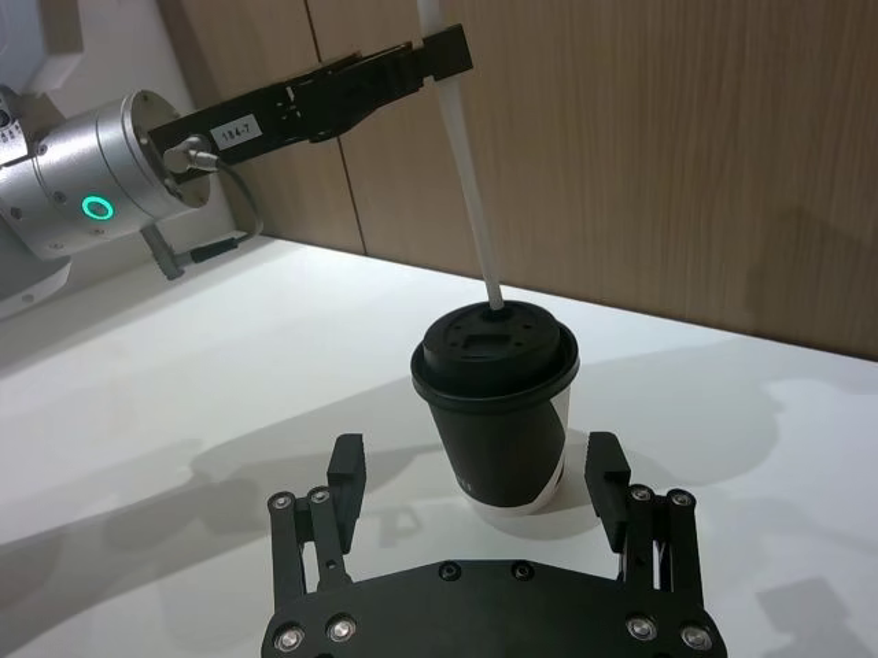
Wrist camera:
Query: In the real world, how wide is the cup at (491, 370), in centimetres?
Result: I'd say 6.9cm.
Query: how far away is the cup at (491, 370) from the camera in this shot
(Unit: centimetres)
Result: I'd say 25.6cm.
